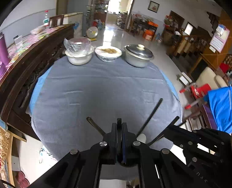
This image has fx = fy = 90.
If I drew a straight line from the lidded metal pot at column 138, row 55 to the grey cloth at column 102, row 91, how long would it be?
327 mm

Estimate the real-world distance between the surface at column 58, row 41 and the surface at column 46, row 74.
307 mm

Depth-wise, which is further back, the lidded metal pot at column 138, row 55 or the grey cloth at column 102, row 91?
the lidded metal pot

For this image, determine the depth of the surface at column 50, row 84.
412 mm

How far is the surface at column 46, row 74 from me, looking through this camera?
450 mm

